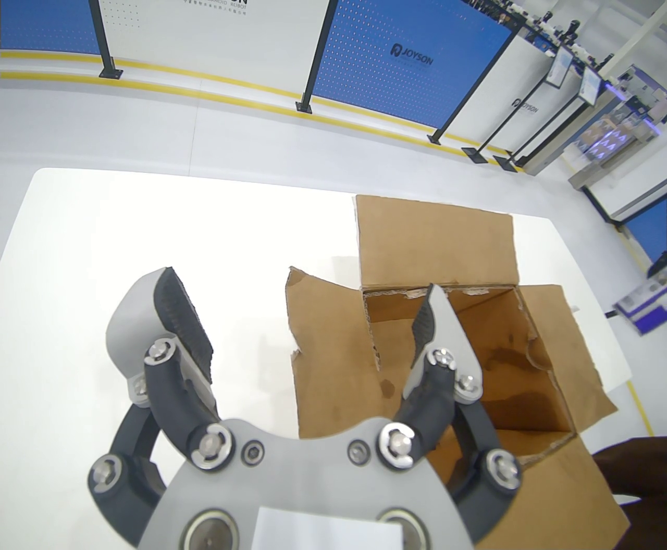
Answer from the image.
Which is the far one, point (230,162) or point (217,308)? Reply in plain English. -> Of point (230,162) and point (217,308), the camera is farther from point (230,162).
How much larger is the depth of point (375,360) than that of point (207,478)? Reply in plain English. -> Along the optical axis, point (375,360) is offset behind point (207,478) by 8.2in.
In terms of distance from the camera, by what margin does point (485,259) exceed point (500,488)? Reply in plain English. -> Taking point (500,488) as the reference, point (485,259) is farther away by 12.3in.
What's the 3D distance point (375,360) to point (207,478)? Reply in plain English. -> distance from point (375,360) to point (207,478) is roughly 9.1in
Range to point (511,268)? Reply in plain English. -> The camera is separated from point (511,268) by 15.8in.
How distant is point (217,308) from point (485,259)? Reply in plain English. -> From point (485,259) to point (217,308) it is 16.9in.
